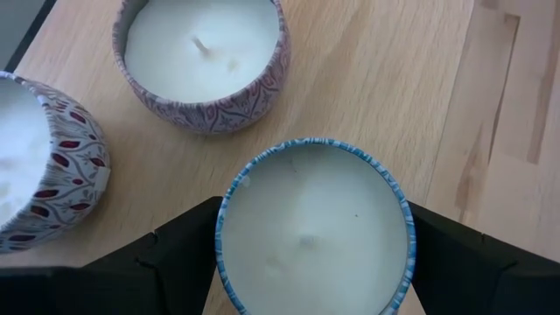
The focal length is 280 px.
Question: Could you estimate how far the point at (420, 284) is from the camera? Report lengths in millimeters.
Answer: From where the picture was taken, the point at (420, 284) is about 86 millimeters away.

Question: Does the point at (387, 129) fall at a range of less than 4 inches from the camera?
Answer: no

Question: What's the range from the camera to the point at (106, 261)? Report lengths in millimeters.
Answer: The point at (106, 261) has a depth from the camera of 60 millimeters.

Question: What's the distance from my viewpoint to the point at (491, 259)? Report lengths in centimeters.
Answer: The distance from the camera to the point at (491, 259) is 6.1 centimeters.

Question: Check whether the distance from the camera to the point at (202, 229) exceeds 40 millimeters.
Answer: yes

